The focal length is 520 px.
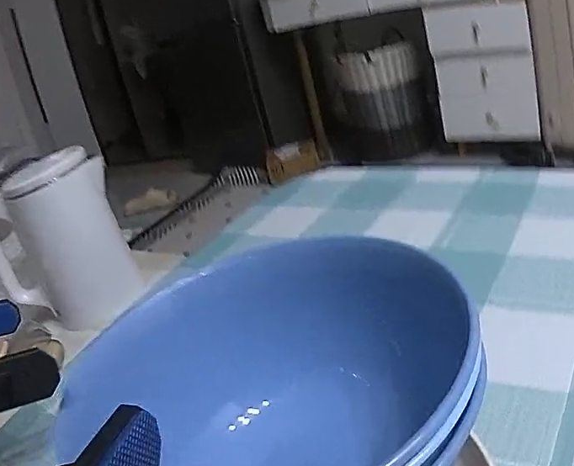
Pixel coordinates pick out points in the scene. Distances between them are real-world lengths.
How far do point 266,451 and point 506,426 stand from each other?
15.3cm

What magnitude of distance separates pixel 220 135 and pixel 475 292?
2.246 meters

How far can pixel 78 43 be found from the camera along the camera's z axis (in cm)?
293.3

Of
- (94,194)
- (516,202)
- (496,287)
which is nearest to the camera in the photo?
(496,287)

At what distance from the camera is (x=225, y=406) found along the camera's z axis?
0.892ft

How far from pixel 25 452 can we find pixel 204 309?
0.886ft

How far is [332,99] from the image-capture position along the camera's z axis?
2329mm

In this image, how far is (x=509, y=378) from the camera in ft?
1.056

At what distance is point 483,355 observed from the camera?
0.180m

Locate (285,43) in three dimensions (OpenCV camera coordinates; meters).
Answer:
(-0.028, -0.895, 2.335)

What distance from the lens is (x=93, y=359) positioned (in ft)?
0.801

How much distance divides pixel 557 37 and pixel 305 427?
1.762 m

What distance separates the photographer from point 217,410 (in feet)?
0.885

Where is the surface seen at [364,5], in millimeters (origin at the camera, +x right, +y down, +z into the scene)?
(276, -895, 1872)

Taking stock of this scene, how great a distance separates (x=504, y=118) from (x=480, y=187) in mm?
1415

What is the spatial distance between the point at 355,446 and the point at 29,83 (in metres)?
3.835

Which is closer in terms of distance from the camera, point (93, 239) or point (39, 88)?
point (93, 239)

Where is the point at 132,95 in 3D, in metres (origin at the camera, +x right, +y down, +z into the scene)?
(-0.920, -0.803, 2.867)

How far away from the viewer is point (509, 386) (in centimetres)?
31.7

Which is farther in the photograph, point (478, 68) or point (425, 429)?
point (478, 68)

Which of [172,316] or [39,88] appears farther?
[39,88]

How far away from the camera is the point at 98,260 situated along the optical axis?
68.7 centimetres

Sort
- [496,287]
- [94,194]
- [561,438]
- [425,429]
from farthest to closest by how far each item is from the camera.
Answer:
[94,194] > [496,287] > [561,438] > [425,429]
